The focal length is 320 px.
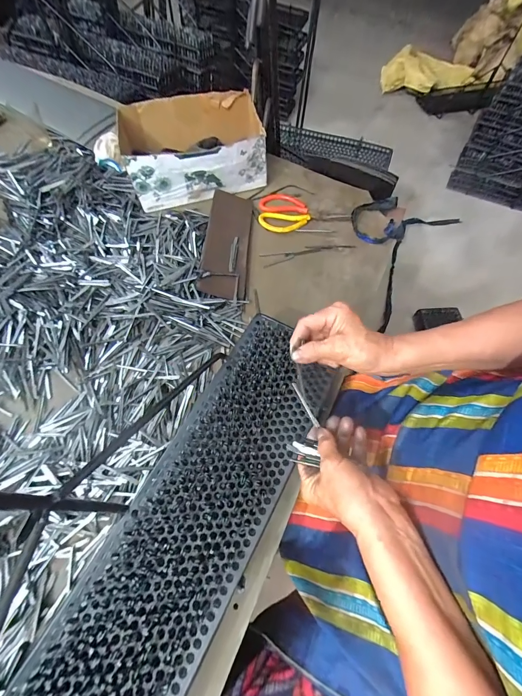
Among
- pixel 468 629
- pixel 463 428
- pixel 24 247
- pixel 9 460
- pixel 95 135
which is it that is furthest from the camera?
pixel 95 135

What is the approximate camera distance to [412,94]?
5.760 feet

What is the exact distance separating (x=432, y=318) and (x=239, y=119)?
34.01 inches

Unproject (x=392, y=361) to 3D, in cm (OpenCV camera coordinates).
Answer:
(14.3, 1.5, 34.5)

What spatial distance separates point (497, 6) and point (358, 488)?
2.318m

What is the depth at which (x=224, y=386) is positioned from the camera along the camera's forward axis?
0.423 m

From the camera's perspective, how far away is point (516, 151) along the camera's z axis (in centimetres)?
121.8

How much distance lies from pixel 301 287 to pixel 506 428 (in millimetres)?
393

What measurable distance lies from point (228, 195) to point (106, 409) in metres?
0.483

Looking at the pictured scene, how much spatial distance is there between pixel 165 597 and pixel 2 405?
0.371 meters

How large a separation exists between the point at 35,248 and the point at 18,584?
555 mm

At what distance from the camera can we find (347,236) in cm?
63.8

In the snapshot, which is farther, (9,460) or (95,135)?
(95,135)

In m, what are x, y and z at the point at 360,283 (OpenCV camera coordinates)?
(0.187, -0.121, 0.592)

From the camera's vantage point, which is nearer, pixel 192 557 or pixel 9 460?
pixel 192 557

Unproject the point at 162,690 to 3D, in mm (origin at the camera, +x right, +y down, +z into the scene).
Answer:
(-90, 312, 288)

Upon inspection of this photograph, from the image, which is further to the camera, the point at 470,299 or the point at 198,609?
the point at 470,299

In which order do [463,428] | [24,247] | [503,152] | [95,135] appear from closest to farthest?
[463,428] < [24,247] < [95,135] < [503,152]

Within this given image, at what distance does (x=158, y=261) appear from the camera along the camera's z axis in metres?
0.579

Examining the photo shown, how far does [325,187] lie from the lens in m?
0.713

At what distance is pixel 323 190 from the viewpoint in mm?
709

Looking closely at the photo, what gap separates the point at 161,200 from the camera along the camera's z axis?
672 mm

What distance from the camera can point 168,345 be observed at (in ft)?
1.712
